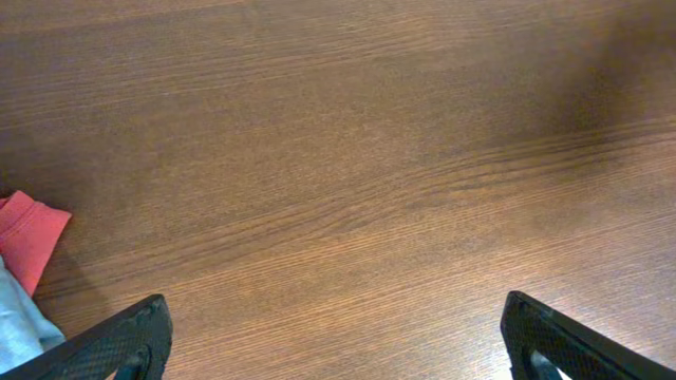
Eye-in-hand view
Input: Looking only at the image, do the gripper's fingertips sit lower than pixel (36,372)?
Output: no
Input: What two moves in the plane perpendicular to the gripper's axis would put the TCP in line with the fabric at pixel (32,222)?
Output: left 246 mm; down 70 mm
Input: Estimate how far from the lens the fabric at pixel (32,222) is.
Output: 272 mm
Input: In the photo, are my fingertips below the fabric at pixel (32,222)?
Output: yes
